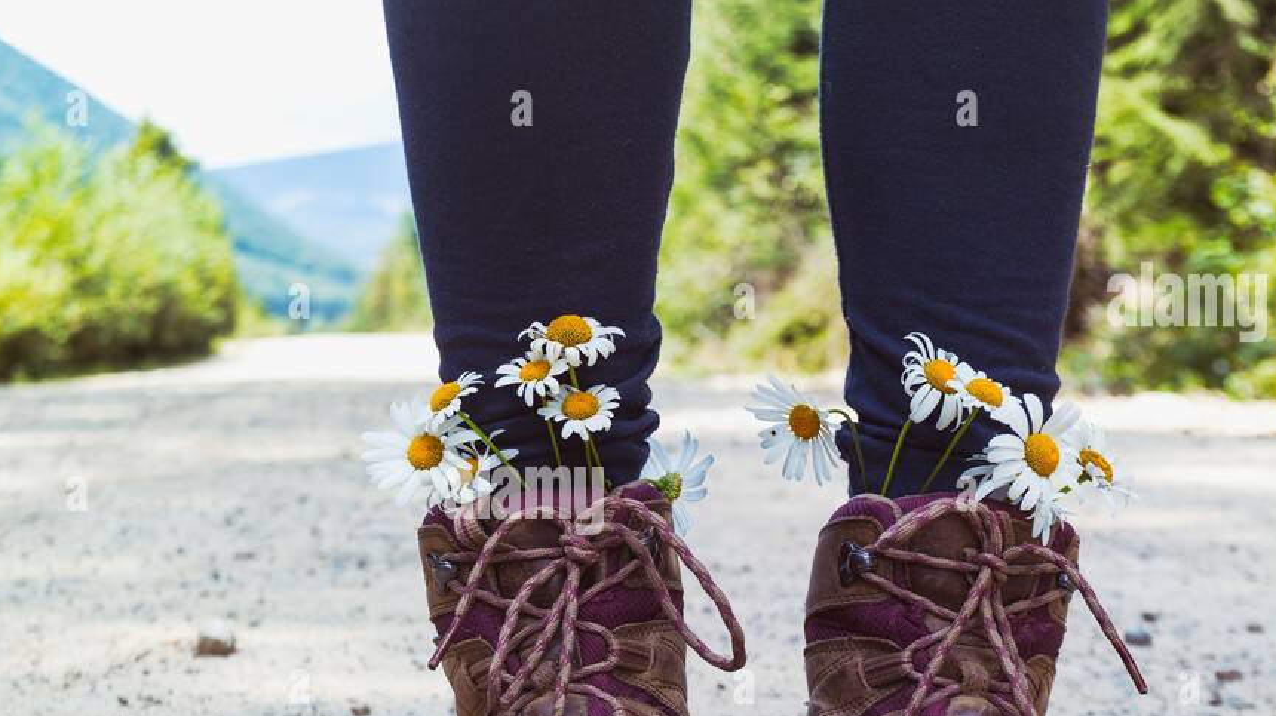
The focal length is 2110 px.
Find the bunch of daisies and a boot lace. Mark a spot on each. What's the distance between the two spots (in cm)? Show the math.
Bunch of daisies: pixel (953, 405), depth ~ 76.9 cm
Boot lace: pixel (936, 685), depth ~ 76.8 cm
Difference across the image ~ 10.3 cm
Depth difference = 76.9 - 76.8 = 0.1 cm
Total distance = sqrt(difference across the image**2 + depth difference**2) = sqrt(10.3**2 + 0.1**2) = 10.3 cm
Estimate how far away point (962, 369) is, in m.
0.769
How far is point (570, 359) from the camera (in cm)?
75.7
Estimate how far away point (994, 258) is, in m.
0.778
